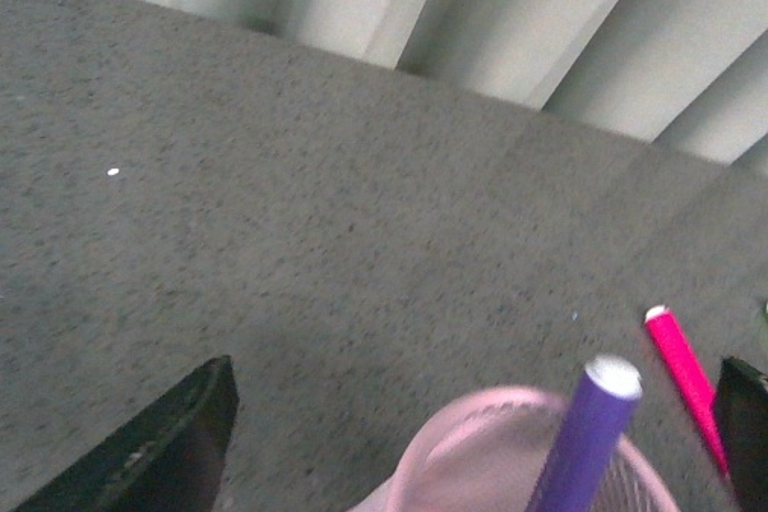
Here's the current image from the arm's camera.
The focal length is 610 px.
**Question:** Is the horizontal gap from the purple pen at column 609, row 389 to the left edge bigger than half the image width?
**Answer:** Yes.

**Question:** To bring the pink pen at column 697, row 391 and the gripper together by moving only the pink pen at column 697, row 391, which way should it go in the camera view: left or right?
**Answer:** Left.

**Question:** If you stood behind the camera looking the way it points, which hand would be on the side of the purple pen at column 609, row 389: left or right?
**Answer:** Right.

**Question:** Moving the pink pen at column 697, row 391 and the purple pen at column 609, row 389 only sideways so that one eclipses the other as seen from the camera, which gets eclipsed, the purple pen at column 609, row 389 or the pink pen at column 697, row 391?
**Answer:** The pink pen.

